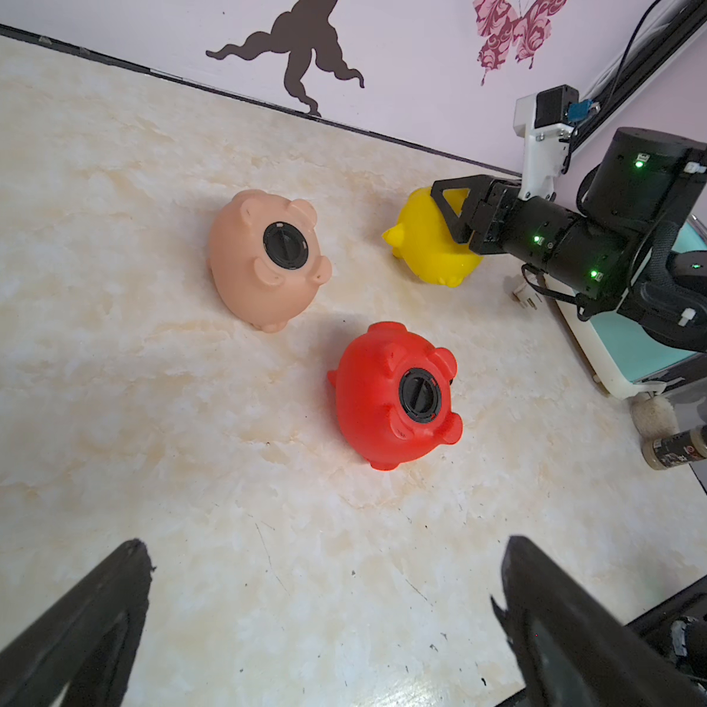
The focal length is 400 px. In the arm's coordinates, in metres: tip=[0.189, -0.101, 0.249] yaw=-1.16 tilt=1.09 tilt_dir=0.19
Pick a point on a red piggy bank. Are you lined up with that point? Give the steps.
Red piggy bank: pixel (394, 376)
Spot straight below the gripper: (194, 596)
Error right in the image ≈ 0.122 m
Error up in the image ≈ 0.139 m
Image right, in the arm's axes = (cos(yaw), sin(yaw)) = (cos(-1.16), sin(-1.16)) = (0.399, -0.917)
Image up, in the arm's axes = (-sin(yaw), cos(yaw)) = (0.917, 0.399)
Move = error right · image right + error up · image up = 0.122 · (0.399, -0.917) + 0.139 · (0.917, 0.399) = (0.176, -0.056) m
New position = tip + move = (0.189, -0.101) + (0.176, -0.056) = (0.365, -0.157) m
Distance to move = √(0.176² + (-0.056)²) = 0.185 m
Lined up (within 0.02 m)? 0.185 ≥ 0.02, so no
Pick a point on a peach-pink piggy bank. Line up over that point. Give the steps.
Peach-pink piggy bank: pixel (272, 268)
Spot straight below the gripper: (194, 596)
Error right in the image ≈ 0.015 m
Error up in the image ≈ 0.215 m
Image right, in the arm's axes = (cos(yaw), sin(yaw)) = (cos(-1.16), sin(-1.16)) = (0.399, -0.917)
Image up, in the arm's axes = (-sin(yaw), cos(yaw)) = (0.917, 0.399)
Move = error right · image right + error up · image up = 0.015 · (0.399, -0.917) + 0.215 · (0.917, 0.399) = (0.203, 0.072) m
New position = tip + move = (0.189, -0.101) + (0.203, 0.072) = (0.392, -0.029) m
Distance to move = √(0.203² + 0.072²) = 0.215 m
Lined up before moving (within 0.02 m)? 0.215 ≥ 0.02, so no
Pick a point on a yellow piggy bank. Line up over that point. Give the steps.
Yellow piggy bank: pixel (441, 261)
Spot straight below the gripper: (194, 596)
Error right in the image ≈ 0.218 m
Error up in the image ≈ 0.311 m
Image right, in the arm's axes = (cos(yaw), sin(yaw)) = (cos(-1.16), sin(-1.16)) = (0.399, -0.917)
Image up, in the arm's axes = (-sin(yaw), cos(yaw)) = (0.917, 0.399)
Move = error right · image right + error up · image up = 0.218 · (0.399, -0.917) + 0.311 · (0.917, 0.399) = (0.372, -0.076) m
New position = tip + move = (0.189, -0.101) + (0.372, -0.076) = (0.561, -0.177) m
Distance to move = √(0.372² + (-0.076)²) = 0.380 m
Lined up before moving (within 0.02 m)? 0.380 ≥ 0.02, so no
